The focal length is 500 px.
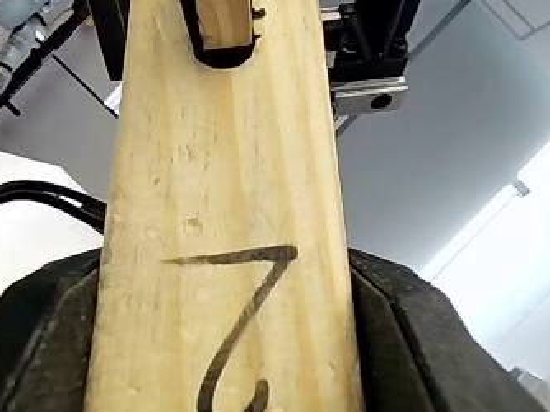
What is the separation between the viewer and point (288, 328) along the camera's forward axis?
75 millimetres

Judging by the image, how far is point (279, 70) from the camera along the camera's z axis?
10.0 centimetres

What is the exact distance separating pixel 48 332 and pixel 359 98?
125 mm

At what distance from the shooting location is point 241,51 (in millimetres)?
100

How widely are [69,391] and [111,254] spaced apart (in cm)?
2.3

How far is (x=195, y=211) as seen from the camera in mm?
85

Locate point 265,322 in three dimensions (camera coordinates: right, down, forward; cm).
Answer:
(-0.1, 1.8, 7.5)

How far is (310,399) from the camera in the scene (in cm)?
7.0

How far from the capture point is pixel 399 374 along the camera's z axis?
2.57 inches

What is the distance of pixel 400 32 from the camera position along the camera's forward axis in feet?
0.482

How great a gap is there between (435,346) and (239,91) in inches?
2.31

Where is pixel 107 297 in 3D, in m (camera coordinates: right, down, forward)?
(-0.026, 0.015, 0.077)

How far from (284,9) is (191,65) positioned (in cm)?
2.5

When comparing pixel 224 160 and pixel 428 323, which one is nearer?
pixel 428 323

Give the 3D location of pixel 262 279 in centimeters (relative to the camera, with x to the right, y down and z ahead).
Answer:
(-0.2, 1.2, 7.9)

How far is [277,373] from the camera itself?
0.235ft

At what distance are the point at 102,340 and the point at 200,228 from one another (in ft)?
0.077

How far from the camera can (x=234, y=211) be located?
85mm
